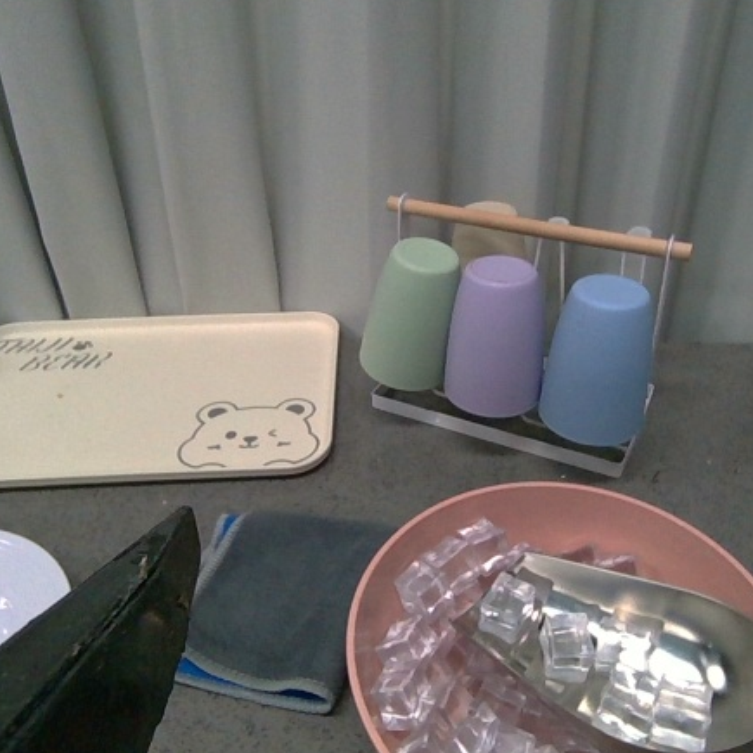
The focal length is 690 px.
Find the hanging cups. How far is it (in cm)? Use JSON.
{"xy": [495, 336], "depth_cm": 49.9}
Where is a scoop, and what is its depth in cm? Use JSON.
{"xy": [636, 658], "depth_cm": 31.0}
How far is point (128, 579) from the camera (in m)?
0.081
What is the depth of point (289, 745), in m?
0.362
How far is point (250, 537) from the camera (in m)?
0.469
